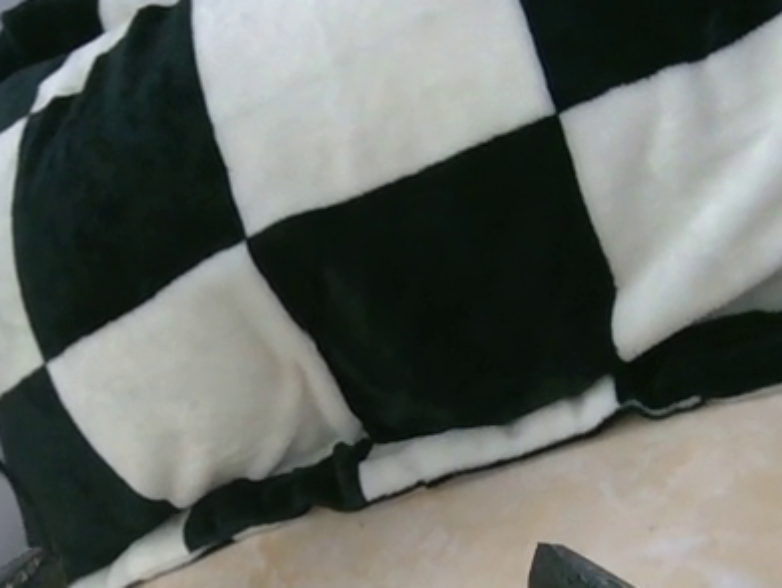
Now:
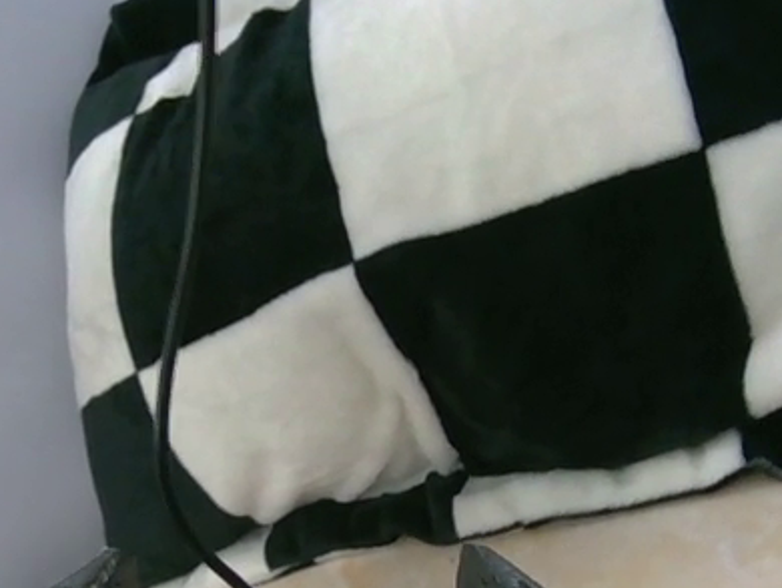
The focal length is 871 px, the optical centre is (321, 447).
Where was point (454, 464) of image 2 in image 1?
[358, 433]
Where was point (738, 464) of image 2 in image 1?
[614, 408]
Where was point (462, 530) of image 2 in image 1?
[369, 495]
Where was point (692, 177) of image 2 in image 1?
[549, 141]
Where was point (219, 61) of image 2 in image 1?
[108, 58]
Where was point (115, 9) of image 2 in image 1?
[5, 15]
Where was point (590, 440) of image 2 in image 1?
[480, 397]
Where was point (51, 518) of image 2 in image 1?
out of view
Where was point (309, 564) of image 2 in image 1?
[228, 543]
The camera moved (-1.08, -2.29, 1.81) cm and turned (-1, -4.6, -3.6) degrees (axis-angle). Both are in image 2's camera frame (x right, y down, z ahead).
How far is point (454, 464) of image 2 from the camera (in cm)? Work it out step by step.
Same point in image 1: (358, 433)
Lens distortion: small
With the camera's turn undone = (358, 433) rotated by (1, 4.6, 3.6) degrees = (430, 422)
Parallax in y = 422 - 464 = -42 px
Pixels from centre = 422 - 447 = -25 px
Depth = (focal length * move down - pixels from centre * move ahead) / parallax = (871 * (-2.29) - (-25) * 1.81) / (-42) = (-1994.59 - (-45.25)) / (-42) = -1949.34 / (-42) = 46.4 cm
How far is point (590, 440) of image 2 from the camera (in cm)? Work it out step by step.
Same point in image 1: (480, 397)
Lens distortion: small
With the camera's turn undone = (480, 397) rotated by (1, 4.6, 3.6) degrees = (557, 393)
Parallax in y = 393 - 440 = -47 px
Pixels from centre = 393 - 447 = -54 px
Depth = (focal length * move down - pixels from centre * move ahead) / parallax = (871 * (-2.29) - (-54) * 1.81) / (-47) = (-1994.59 - (-97.74)) / (-47) = -1896.85 / (-47) = 40.4 cm
